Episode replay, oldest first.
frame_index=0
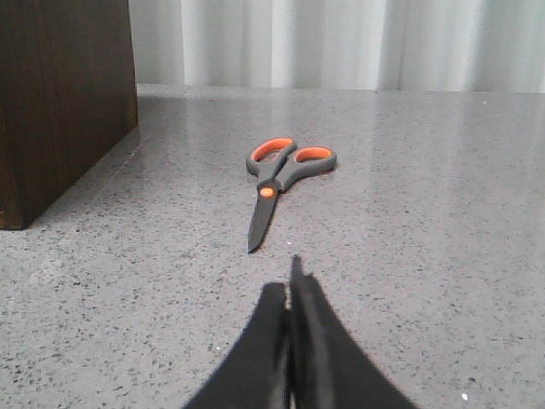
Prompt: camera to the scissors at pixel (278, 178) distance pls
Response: 16.9 inches

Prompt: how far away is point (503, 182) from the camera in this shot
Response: 17.5 inches

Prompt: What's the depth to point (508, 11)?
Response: 27.7 inches

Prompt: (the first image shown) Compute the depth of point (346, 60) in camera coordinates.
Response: 29.2 inches

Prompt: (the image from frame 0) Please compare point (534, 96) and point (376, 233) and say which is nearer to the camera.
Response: point (376, 233)

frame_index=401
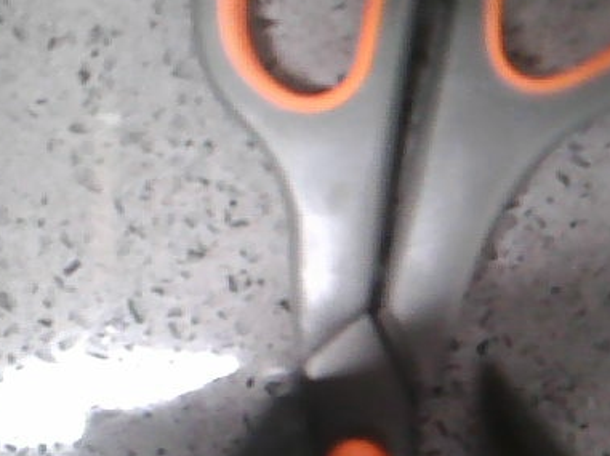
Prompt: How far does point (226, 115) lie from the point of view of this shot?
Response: 4.9 inches

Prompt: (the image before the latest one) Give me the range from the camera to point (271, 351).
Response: 3.3 inches

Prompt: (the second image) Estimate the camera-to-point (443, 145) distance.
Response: 4.5 inches

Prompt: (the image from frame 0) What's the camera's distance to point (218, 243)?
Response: 13.7 inches

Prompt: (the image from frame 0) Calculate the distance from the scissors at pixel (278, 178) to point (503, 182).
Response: 7.5 inches

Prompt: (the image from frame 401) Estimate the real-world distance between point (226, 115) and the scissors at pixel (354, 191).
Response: 1.0 inches

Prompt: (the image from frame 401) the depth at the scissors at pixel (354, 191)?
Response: 4.5 inches

